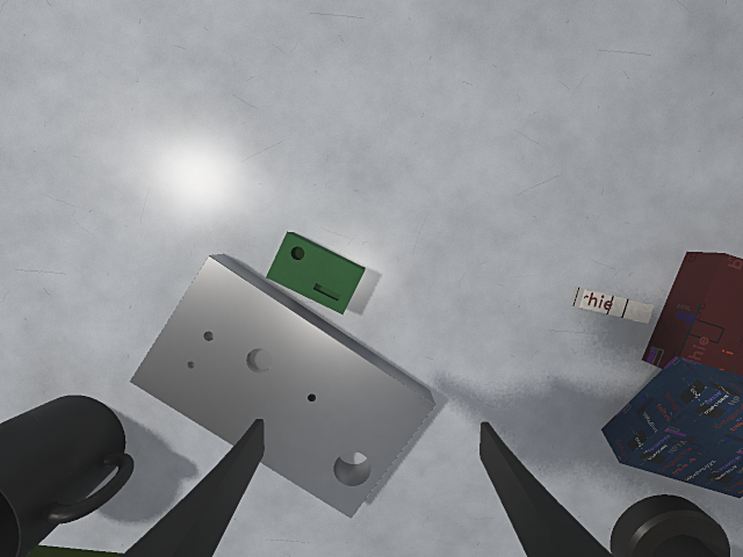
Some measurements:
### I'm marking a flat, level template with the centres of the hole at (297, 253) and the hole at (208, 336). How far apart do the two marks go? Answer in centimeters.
9.2 cm

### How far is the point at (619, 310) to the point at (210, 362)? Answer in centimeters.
31.8 cm

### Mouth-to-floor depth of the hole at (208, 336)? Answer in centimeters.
0.6 cm

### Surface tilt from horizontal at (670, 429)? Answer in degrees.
23 deg

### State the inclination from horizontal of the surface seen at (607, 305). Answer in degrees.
0 deg

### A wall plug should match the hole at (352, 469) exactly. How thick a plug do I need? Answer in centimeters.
3.0 cm

